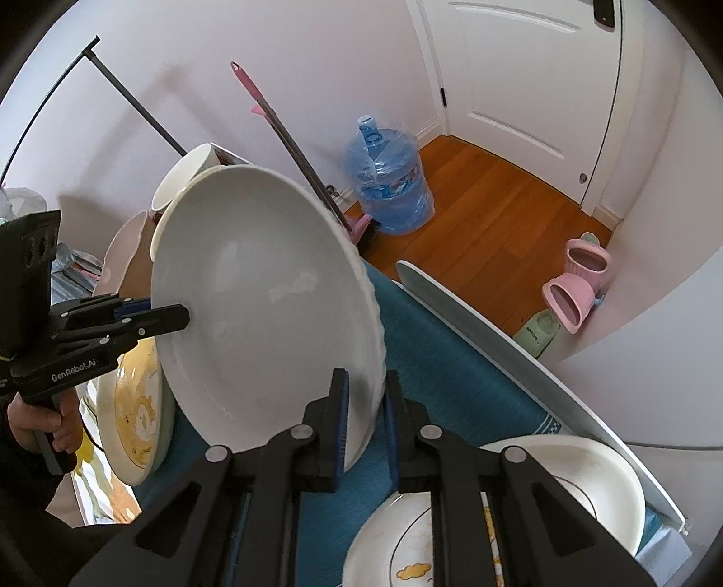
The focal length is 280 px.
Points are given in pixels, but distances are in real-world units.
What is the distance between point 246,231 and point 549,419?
0.186 metres

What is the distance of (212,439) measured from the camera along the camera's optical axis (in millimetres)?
139

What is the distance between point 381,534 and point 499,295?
81.3 cm

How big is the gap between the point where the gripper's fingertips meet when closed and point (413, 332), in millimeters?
39

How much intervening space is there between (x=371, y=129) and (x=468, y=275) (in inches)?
21.12

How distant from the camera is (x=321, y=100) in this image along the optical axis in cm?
69.0

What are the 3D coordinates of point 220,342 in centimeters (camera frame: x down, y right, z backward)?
(2.2, -9.1, -16.2)

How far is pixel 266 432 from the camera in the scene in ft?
0.479

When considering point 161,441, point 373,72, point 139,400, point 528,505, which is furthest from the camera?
point 373,72

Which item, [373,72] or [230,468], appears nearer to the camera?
[230,468]

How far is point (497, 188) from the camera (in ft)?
3.023

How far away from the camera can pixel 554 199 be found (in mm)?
828

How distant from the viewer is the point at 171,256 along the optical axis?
14.5 cm

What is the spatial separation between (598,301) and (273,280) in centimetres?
50.0

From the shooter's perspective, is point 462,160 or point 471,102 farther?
point 462,160

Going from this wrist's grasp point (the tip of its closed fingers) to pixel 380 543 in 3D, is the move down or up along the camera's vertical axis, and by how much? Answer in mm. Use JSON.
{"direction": "down", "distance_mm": 84}

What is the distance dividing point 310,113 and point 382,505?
93.8 centimetres

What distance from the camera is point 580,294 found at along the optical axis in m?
0.355

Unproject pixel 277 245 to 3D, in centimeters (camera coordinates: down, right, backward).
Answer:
(-3.2, -4.3, -13.4)

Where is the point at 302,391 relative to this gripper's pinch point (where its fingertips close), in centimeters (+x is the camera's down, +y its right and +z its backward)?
(1.1, -3.5, -2.0)

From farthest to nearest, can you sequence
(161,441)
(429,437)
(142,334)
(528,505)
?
(161,441) > (142,334) > (429,437) > (528,505)

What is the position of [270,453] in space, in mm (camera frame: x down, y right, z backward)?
(39, -25, -65)

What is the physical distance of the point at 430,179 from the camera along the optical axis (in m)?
1.023

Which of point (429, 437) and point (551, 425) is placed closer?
point (429, 437)

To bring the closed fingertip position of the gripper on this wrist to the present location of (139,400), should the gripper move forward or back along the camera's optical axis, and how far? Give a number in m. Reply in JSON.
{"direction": "forward", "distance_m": 0.072}

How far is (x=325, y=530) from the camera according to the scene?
120 mm

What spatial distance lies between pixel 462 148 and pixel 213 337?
4.170 feet
